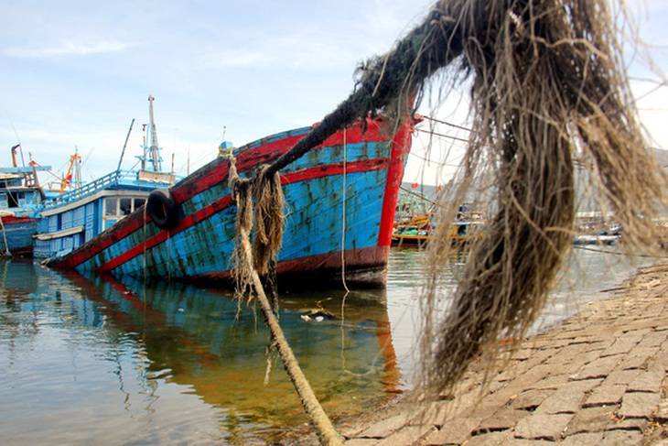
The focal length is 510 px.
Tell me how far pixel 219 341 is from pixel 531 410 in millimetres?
5096

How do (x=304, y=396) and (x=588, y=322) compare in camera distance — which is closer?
(x=304, y=396)

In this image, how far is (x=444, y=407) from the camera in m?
3.96

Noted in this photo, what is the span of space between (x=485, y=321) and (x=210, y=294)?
10928mm

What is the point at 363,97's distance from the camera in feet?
9.19

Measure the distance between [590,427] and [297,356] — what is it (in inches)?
161

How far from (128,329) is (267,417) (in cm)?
486

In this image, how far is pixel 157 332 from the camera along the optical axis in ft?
26.9

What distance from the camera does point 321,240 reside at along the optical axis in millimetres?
11859

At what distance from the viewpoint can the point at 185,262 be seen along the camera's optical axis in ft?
44.0

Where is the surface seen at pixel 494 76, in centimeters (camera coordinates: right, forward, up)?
(55, 175, 50)

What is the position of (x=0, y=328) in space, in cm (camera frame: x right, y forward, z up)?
(-547, 830, -172)

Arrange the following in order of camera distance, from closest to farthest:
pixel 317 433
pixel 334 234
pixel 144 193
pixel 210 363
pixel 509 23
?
pixel 509 23 < pixel 317 433 < pixel 210 363 < pixel 334 234 < pixel 144 193

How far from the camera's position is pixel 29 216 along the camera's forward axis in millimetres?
29750

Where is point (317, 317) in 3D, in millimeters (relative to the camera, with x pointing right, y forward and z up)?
(-279, 8844, -1645)

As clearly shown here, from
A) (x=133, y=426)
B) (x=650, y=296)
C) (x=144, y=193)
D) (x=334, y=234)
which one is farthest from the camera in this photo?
(x=144, y=193)

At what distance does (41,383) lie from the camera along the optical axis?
5.60m

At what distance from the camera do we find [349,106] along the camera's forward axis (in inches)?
118

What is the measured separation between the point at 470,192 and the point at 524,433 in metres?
2.01

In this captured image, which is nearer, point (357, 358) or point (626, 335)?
point (626, 335)

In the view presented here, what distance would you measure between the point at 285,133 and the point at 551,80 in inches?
390

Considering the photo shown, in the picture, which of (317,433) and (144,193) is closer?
(317,433)

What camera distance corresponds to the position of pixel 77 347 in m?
7.18
